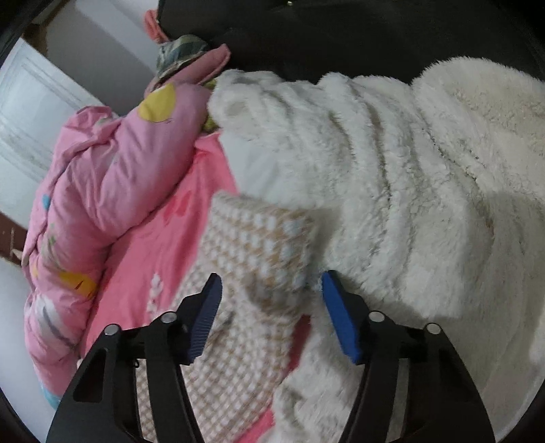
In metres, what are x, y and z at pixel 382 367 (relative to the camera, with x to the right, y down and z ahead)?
(0.036, 0.045, 0.049)

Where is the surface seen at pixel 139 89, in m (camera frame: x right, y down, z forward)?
(-1.404, -1.459, 1.587)

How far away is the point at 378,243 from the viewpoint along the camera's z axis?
4.39 inches

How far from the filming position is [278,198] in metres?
0.181

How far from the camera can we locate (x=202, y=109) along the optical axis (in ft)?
1.096

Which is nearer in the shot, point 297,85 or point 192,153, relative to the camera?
point 297,85

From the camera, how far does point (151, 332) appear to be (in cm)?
6.3

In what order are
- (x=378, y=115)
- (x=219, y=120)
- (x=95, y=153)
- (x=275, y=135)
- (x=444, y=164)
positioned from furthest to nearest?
(x=95, y=153) → (x=219, y=120) → (x=275, y=135) → (x=378, y=115) → (x=444, y=164)

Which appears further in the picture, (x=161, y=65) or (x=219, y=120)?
(x=161, y=65)

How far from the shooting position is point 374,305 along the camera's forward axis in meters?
0.102

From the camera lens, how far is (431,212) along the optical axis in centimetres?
9.6

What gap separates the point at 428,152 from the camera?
0.333 feet

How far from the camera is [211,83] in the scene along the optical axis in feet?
1.167

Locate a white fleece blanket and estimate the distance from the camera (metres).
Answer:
(425,187), 0.101 metres

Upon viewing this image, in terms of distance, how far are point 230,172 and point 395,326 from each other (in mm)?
234

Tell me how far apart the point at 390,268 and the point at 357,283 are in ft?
0.071

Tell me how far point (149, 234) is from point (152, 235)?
0.046ft

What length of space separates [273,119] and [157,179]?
25.5 centimetres
